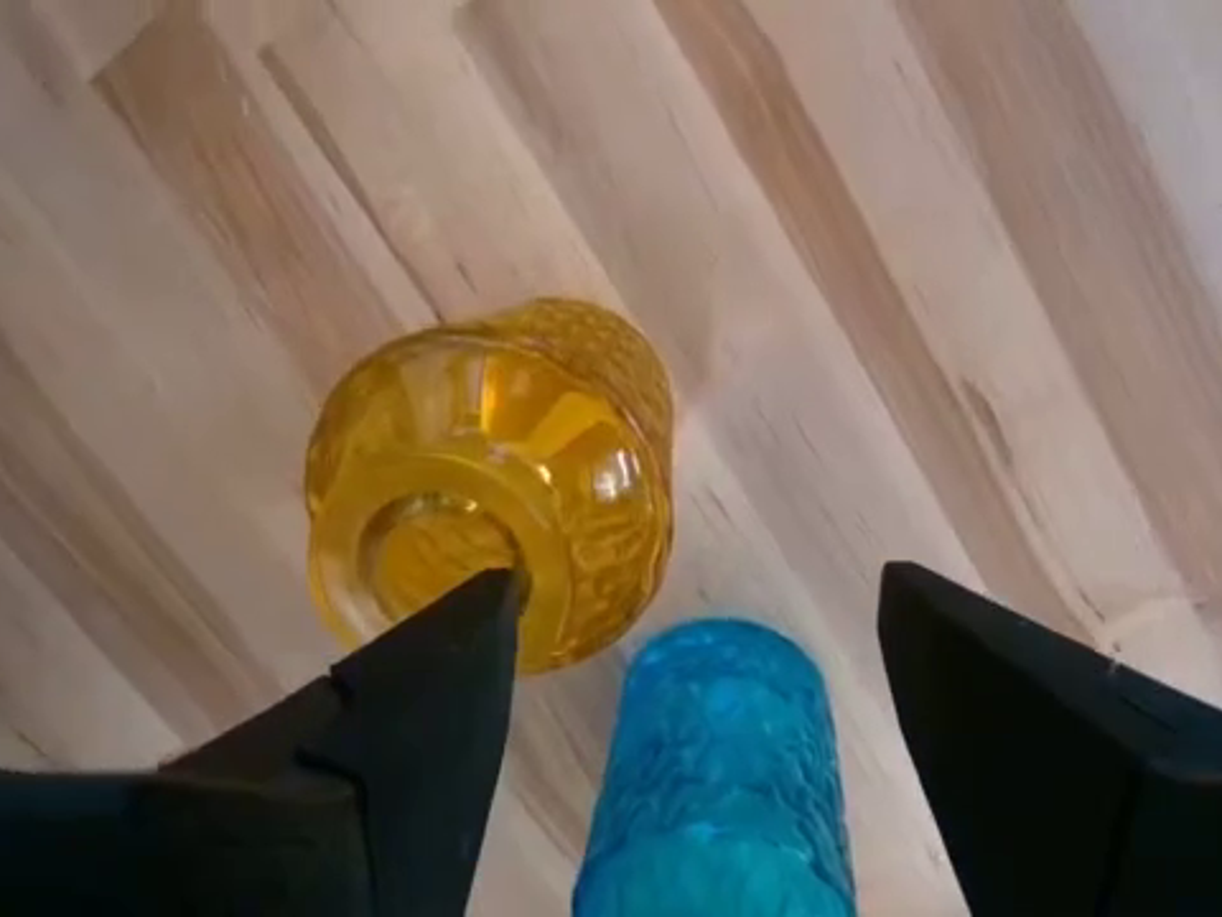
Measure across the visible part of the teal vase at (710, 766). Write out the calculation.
True span ≈ 5.8 cm
Endpoints: (607, 766), (838, 766)
Apparent span = 838 − 607 = 231 px
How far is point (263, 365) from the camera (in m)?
0.238
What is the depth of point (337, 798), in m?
0.055
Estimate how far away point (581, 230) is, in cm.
21.1
